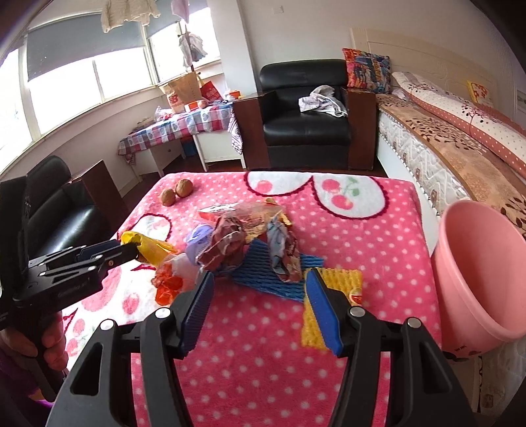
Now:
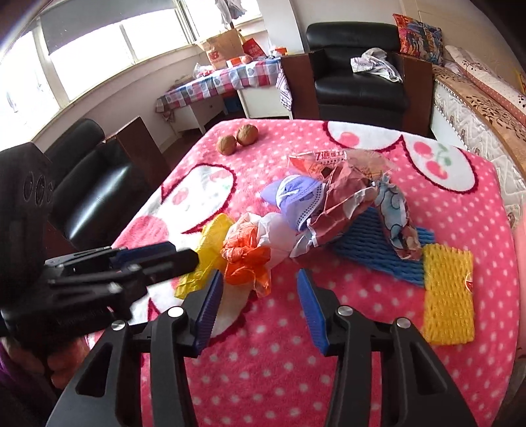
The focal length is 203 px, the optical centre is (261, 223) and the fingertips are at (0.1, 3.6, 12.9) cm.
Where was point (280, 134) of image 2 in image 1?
[210, 186]
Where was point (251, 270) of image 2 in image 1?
[171, 294]
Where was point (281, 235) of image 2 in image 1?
[187, 268]
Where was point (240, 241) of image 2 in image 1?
[163, 273]
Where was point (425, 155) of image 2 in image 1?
[332, 191]
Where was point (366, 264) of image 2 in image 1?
[256, 288]
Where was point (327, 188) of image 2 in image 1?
[212, 234]
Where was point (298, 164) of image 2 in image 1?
[205, 216]
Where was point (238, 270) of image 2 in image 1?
[163, 294]
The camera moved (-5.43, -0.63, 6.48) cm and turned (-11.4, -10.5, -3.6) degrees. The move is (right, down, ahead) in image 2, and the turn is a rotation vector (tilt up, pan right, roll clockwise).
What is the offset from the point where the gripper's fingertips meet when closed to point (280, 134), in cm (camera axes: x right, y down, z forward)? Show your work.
In image 1: (210, 186)
Lens distortion: too large to triangulate
Estimated depth ~ 30.6 cm
Right of the camera ~ 3.1 cm
Down from the camera ~ -14.4 cm
From the fingertips = (right, down, depth) - fingertips = (3.1, -14.4, 30.6) - (0.1, 3.6, 12.9) = (3.0, -18.0, 17.7) cm
Between the fingers? no
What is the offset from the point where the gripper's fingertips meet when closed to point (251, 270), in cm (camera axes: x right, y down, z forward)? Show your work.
In image 1: (171, 294)
Lens distortion: too large to triangulate
Estimated depth ~ 14.3 cm
Right of the camera = (x - centre x) * depth / focal length = (251 - 261) * 14.3 / 203 = -0.7 cm
Down from the camera = (y - centre y) * depth / focal length = (270 - 223) * 14.3 / 203 = 3.3 cm
From the fingertips = (right, down, depth) - fingertips = (-0.7, 3.3, 14.3) - (0.1, 3.6, 12.9) = (-0.8, -0.3, 1.4) cm
Between the fingers? maybe
